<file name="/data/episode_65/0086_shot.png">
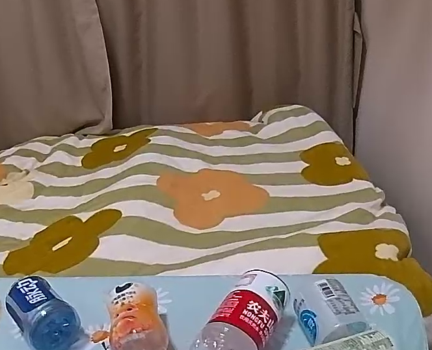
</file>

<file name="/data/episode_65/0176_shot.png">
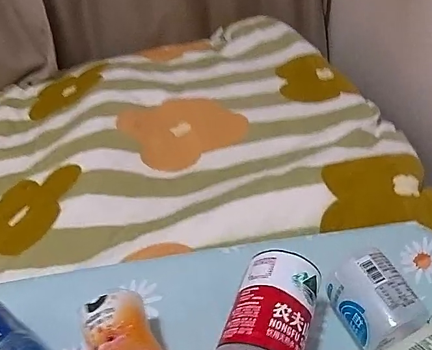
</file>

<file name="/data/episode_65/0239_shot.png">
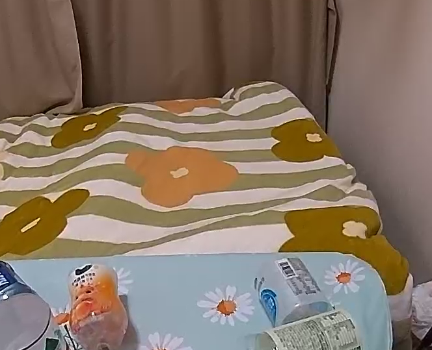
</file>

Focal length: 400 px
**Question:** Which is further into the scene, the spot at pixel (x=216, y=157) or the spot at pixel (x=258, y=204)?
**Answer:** The spot at pixel (x=216, y=157)

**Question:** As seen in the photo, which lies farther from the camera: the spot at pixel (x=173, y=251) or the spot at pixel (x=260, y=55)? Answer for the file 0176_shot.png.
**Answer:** The spot at pixel (x=260, y=55)

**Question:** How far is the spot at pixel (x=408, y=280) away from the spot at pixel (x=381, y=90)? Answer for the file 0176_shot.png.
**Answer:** About 0.92 metres

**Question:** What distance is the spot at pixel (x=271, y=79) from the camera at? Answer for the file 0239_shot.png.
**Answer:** About 1.71 metres

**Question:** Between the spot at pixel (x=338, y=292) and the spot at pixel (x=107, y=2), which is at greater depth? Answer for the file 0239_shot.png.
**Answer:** The spot at pixel (x=107, y=2)

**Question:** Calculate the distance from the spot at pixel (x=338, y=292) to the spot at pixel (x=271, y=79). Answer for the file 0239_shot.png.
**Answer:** About 1.39 metres

